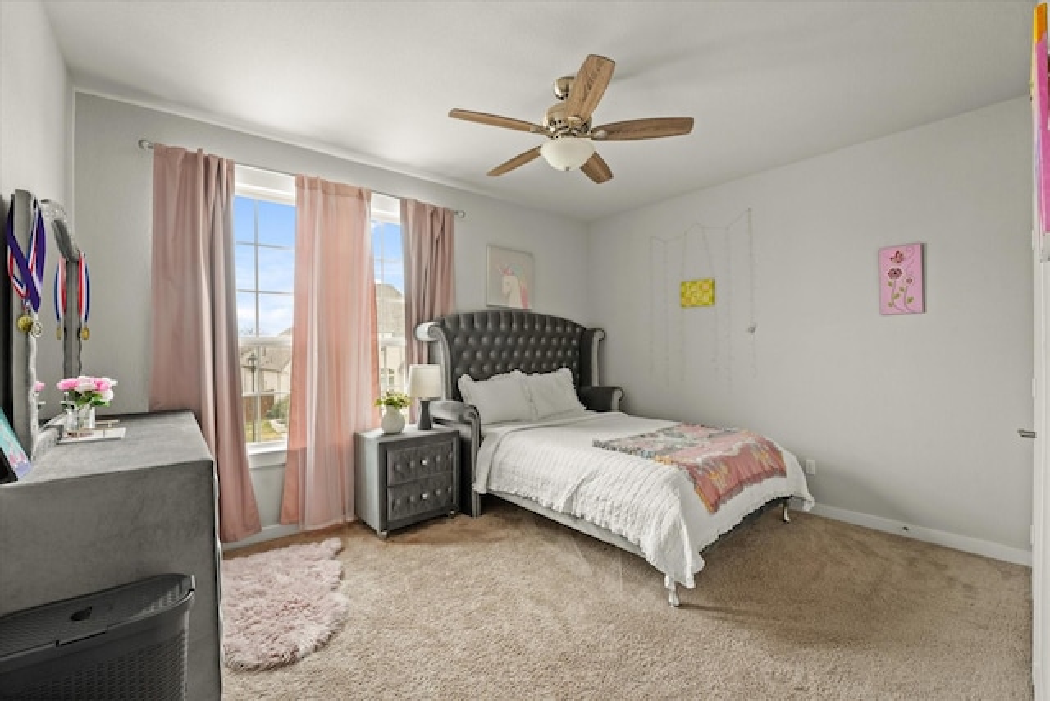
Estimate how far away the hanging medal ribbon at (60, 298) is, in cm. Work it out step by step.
Endpoints: (60, 258), (60, 339)
Real span ≈ 33.9 cm
Span in pixels = 339 − 258 = 81 px
Focal length ≈ 480 px
Distance = focal length × real span ÷ span in pixels = 480 × 33.9 ÷ 81 = 200.9 cm
